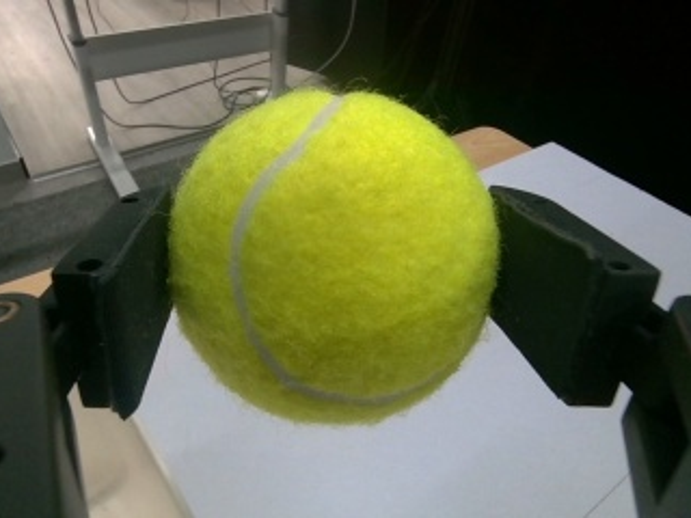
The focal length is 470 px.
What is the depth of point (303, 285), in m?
0.085
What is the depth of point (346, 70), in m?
1.960
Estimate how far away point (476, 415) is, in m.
0.330
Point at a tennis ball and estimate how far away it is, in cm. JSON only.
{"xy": [333, 238], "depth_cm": 8.4}
